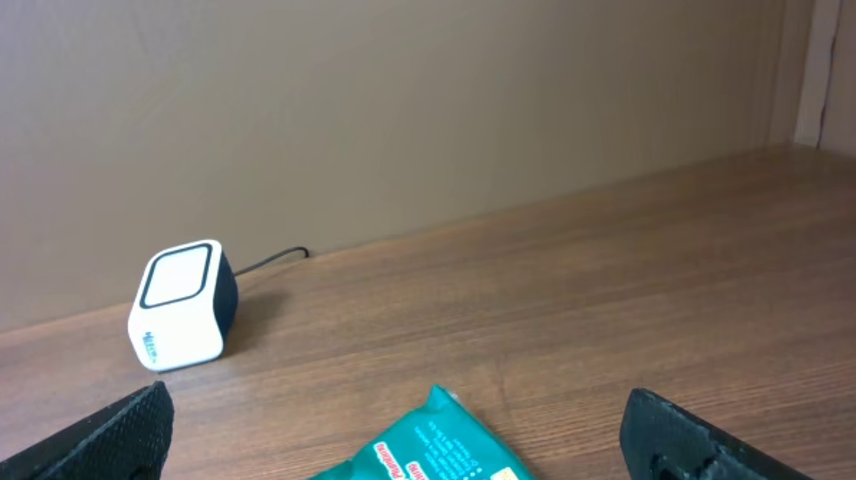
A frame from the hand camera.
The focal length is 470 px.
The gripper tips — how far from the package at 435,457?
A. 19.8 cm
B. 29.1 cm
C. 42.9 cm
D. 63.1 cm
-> A
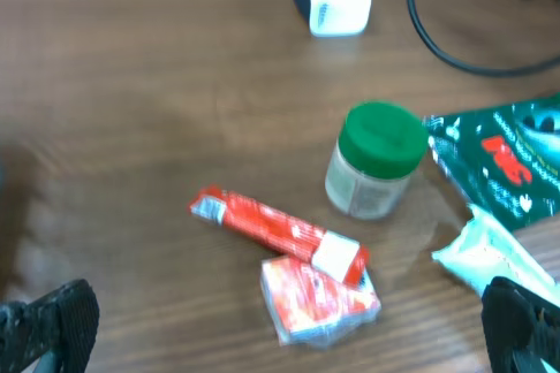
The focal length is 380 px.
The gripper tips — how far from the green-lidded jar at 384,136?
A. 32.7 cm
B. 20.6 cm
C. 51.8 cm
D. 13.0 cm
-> B
